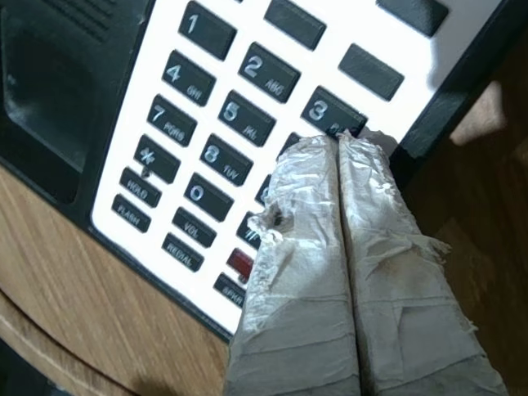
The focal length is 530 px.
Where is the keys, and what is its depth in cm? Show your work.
Position in the image: (242, 107)
Edge pixels: (224, 103), (269, 135)
Span in pixels = √((269 − 224)² + (135 − 103)²) = 55 px
True span ≈ 1.5 cm
Distance from the camera = focal length × true span ÷ span in pixels = 530 × 1.5 ÷ 55 = 14.5 cm
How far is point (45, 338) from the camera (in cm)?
26.1
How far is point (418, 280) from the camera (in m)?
0.082
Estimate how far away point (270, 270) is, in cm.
8.6
